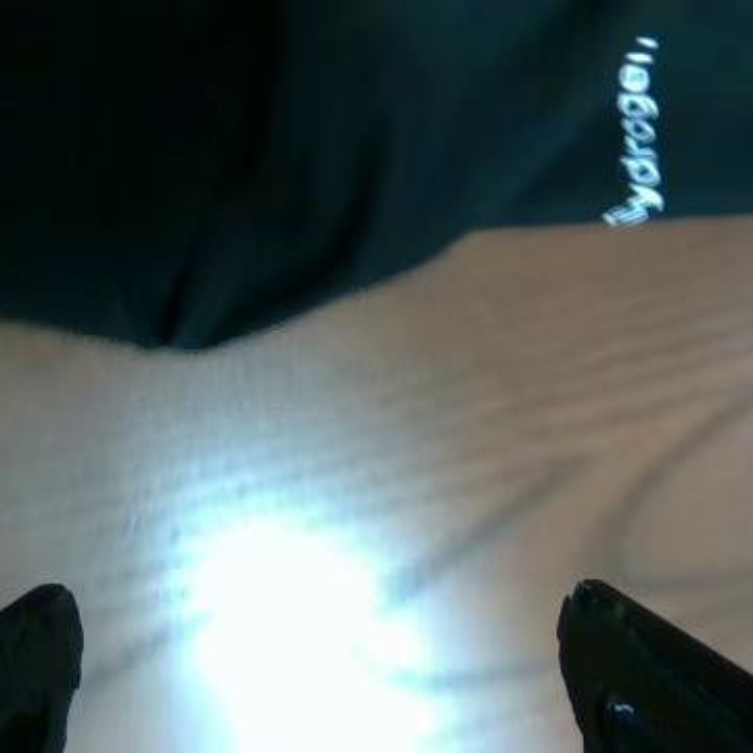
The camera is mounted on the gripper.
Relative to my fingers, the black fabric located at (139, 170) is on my left.
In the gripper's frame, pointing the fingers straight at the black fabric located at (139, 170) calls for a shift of 4 centimetres left and 4 centimetres up.
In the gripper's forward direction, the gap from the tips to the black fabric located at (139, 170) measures 10 centimetres.
